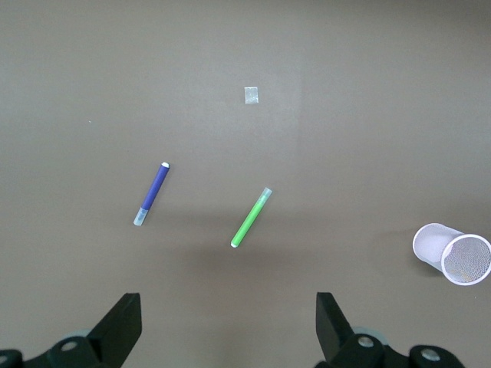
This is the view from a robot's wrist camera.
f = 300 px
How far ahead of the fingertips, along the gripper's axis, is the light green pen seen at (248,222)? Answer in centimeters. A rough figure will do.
40 centimeters.

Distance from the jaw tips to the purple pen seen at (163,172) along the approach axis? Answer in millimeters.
399 millimeters.

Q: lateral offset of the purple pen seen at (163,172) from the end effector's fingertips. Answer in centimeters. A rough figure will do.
15 centimeters left.

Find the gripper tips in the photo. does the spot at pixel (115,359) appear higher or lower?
The spot at pixel (115,359) is lower in the photo.

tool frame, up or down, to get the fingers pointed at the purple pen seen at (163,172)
Move the gripper up.

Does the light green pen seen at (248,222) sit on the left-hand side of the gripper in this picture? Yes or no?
No.

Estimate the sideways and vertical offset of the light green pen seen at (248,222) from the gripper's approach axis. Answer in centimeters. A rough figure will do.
1 centimeter right, then 4 centimeters down.

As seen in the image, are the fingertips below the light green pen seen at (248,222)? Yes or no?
Yes.

